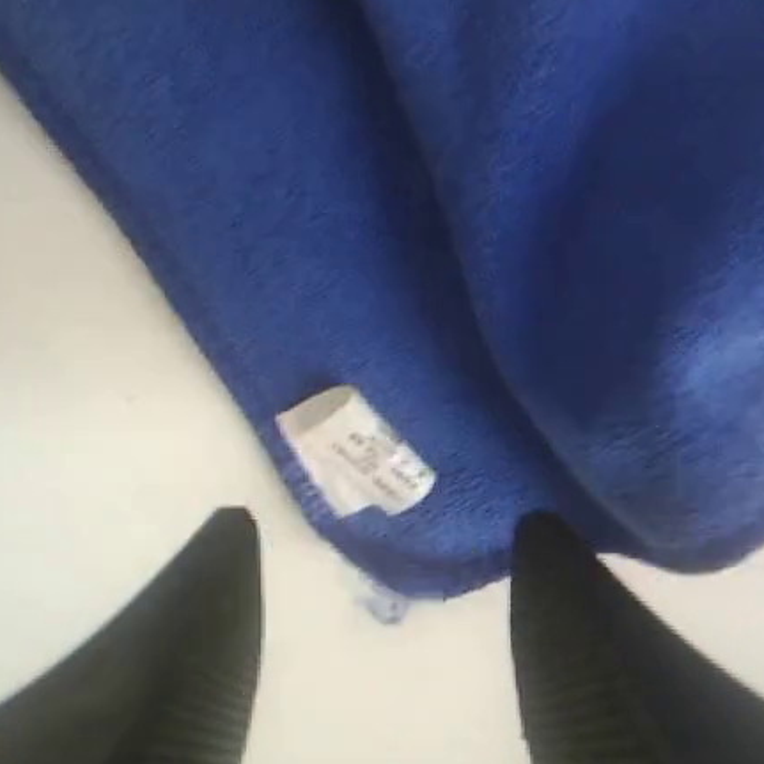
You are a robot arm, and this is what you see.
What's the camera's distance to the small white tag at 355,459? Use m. 0.164 m.
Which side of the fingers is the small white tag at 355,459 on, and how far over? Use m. Left 0.004 m.
